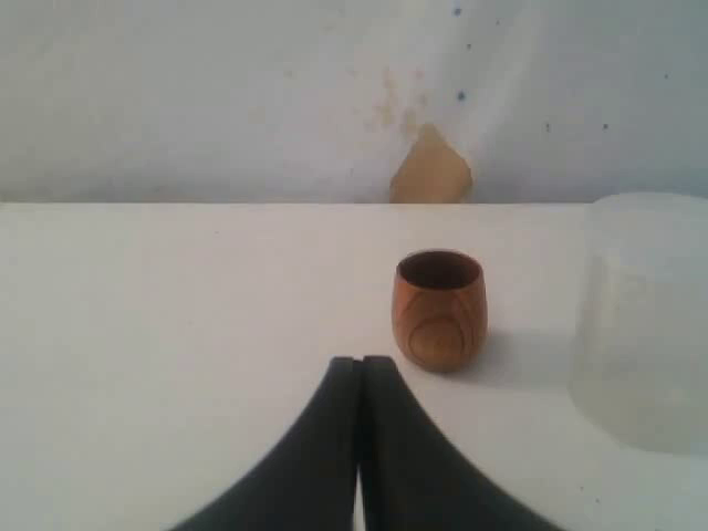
> I'd like to know the distance between the small brown wooden cup @ (439, 308) and the frosted plastic cup @ (642, 321). Use cm. A rough figure will do.
around 13 cm
> the camera and the small brown wooden cup @ (439, 308) more than 18 cm apart?
yes
> Compute the depth of pixel (464, 481) in camera coordinates. Use cm. A rough figure will do.
around 7 cm
> Could you estimate how far the frosted plastic cup @ (642, 321) is from the camera? Use cm. A rough figure will do.
around 32 cm
> Give the 3D distance separating pixel (464, 481) and pixel (483, 118). Use cm. A rough figure will do.
around 70 cm
> the depth at pixel (397, 111)? Use cm. A rough figure will do.
around 73 cm
> I need the actual distance from pixel (533, 277) to pixel (611, 138), not the on-screen one. Use cm. A rough figure will do.
around 28 cm
> Tell me how far into the scene pixel (533, 277) sits, measured from the camera. Use cm. A rough figure will do.
around 56 cm
